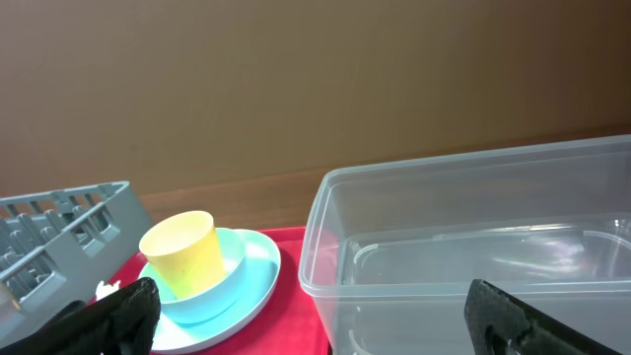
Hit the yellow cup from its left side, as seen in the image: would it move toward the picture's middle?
yes
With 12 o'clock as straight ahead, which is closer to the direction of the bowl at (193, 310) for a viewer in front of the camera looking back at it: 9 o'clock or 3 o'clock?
3 o'clock
